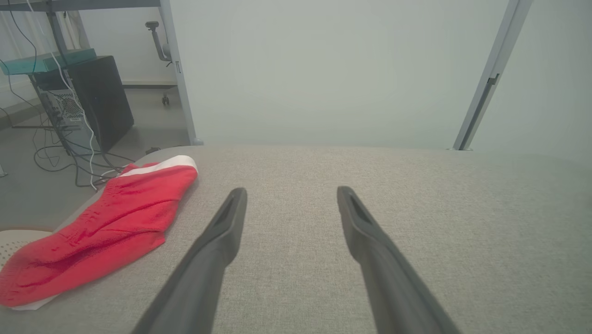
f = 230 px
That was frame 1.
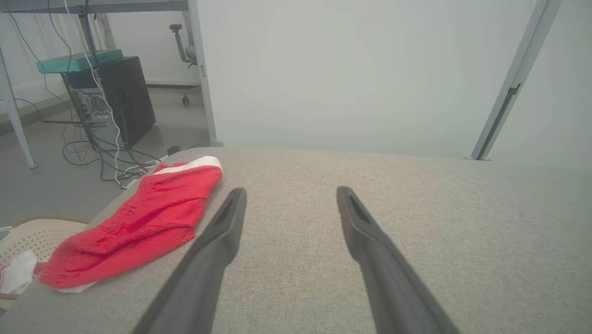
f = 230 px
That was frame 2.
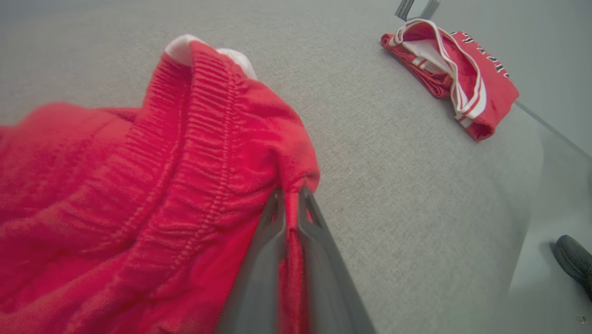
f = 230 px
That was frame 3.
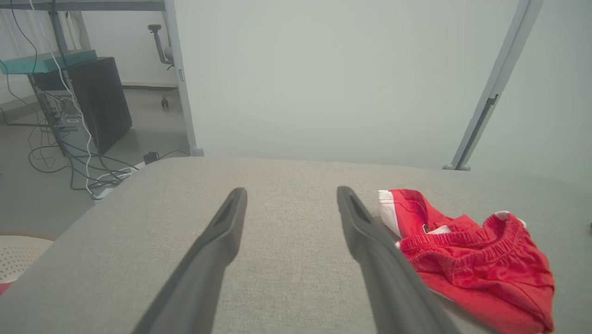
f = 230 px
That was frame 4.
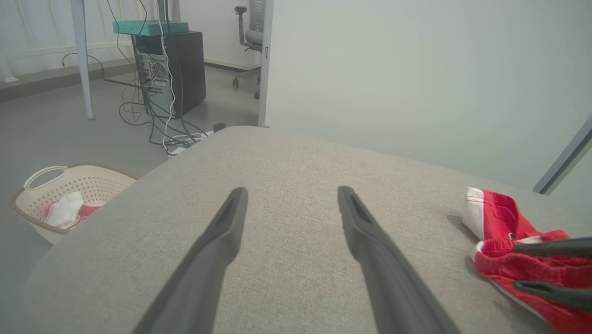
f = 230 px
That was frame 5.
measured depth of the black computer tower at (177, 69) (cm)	133.4
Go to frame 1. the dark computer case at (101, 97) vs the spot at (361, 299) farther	dark computer case at (101, 97)
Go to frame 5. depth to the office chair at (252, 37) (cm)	199.5
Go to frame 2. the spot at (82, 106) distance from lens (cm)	116.9
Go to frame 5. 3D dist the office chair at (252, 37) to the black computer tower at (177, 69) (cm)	94.9
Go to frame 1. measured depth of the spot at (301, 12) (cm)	62.8
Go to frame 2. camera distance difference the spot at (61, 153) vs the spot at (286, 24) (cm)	64.8
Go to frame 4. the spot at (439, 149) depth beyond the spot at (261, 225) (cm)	49.2
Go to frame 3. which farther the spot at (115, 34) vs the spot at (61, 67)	spot at (115, 34)
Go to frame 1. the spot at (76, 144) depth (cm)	118.7
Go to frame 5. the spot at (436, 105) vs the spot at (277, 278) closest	spot at (277, 278)
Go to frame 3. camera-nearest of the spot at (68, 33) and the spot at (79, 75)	spot at (79, 75)
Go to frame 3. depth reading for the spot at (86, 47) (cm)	18.7
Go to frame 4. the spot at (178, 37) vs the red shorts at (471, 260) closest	red shorts at (471, 260)
